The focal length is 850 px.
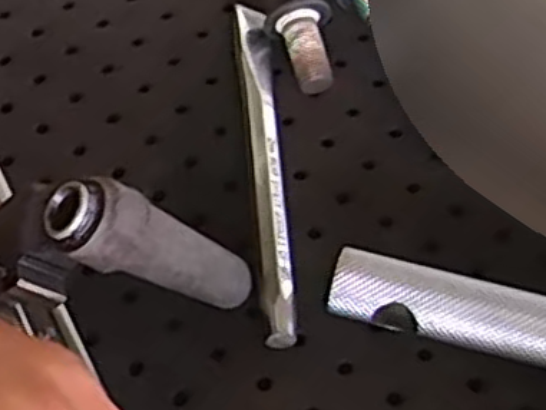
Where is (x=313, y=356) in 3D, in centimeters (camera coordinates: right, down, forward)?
(1.1, 4.2, 23.8)

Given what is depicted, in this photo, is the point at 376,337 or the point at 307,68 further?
the point at 307,68

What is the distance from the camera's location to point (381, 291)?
232 mm

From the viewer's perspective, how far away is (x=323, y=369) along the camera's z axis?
23.6cm

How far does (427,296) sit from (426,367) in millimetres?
22

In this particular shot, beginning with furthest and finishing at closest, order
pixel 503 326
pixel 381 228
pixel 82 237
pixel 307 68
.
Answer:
1. pixel 307 68
2. pixel 381 228
3. pixel 503 326
4. pixel 82 237

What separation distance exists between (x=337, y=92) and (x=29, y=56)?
0.355 ft

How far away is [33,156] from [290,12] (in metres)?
0.098

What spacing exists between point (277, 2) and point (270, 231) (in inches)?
3.45

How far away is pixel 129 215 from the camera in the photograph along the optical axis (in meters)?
0.206

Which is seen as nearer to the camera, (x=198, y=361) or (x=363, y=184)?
(x=198, y=361)

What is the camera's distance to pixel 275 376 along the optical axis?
23.4 cm

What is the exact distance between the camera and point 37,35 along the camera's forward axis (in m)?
0.307

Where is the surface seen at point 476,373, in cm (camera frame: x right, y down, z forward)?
(5.7, 4.7, 23.3)

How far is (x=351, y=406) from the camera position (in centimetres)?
22.9

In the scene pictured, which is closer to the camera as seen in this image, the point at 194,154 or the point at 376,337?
the point at 376,337

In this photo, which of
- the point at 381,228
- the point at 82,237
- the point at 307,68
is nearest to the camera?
the point at 82,237

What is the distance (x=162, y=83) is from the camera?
0.294 metres

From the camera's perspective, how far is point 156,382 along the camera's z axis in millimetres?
235

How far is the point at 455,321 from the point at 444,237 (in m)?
0.038

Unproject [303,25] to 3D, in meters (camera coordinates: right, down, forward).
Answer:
(0.010, -0.061, 0.291)

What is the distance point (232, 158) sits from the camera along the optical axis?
10.83 inches

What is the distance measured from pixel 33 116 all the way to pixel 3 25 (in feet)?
0.148
